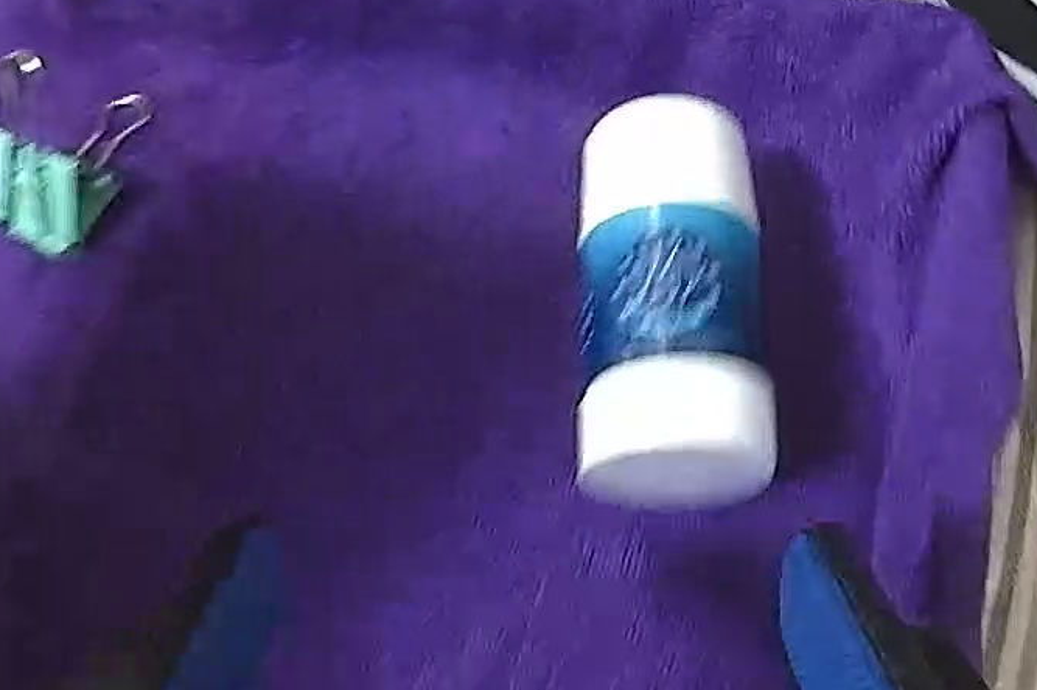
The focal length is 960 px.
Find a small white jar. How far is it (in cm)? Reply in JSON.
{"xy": [677, 417], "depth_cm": 16.2}
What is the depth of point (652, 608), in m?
0.178
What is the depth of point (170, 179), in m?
0.251
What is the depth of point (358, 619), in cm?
18.5
